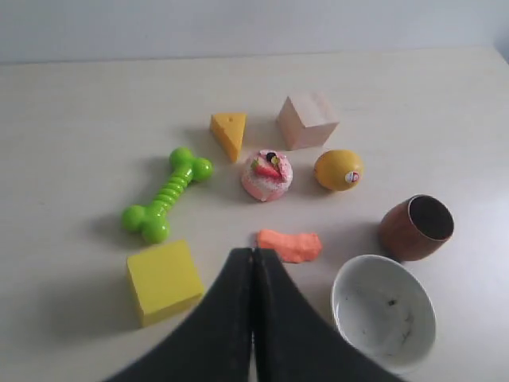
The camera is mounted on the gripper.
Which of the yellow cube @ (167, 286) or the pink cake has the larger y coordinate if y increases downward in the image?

the yellow cube

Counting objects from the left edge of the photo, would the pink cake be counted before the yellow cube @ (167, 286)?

no

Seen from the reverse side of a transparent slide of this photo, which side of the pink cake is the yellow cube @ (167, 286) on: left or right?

right

